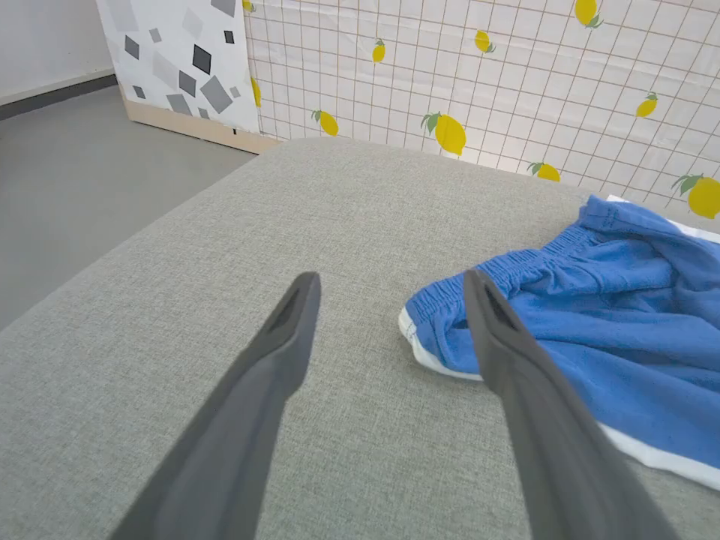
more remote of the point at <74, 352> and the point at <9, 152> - The point at <9, 152>.
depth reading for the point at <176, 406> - 18.9 centimetres.
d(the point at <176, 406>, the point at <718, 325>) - 29.1 centimetres.
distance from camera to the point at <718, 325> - 18.7 centimetres.
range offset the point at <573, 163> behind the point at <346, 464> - 63.7 centimetres.
